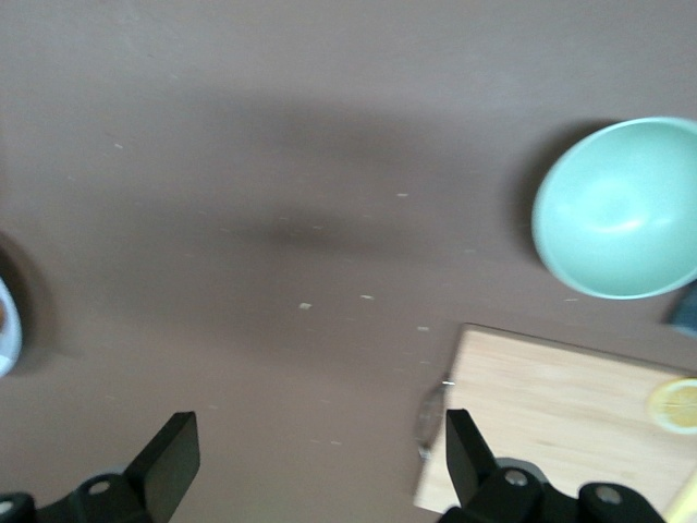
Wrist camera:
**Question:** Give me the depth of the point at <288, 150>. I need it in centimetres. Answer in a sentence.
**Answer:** The distance between the camera and the point at <288, 150> comes out to 39.0 cm.

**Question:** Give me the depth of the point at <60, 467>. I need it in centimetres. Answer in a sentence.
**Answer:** The distance between the camera and the point at <60, 467> comes out to 60.8 cm.

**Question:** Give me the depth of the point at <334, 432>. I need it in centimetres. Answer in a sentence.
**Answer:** The distance between the camera and the point at <334, 432> comes out to 48.8 cm.

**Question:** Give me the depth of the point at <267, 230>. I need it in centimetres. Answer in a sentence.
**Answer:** The distance between the camera and the point at <267, 230> comes out to 42.1 cm.

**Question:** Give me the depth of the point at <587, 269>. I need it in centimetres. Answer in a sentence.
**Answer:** The distance between the camera and the point at <587, 269> comes out to 34.0 cm.

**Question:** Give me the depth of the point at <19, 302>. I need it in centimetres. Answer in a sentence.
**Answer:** The distance between the camera and the point at <19, 302> comes out to 51.7 cm.

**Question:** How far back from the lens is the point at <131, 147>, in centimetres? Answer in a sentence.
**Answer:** The distance from the camera to the point at <131, 147> is 41.9 cm.

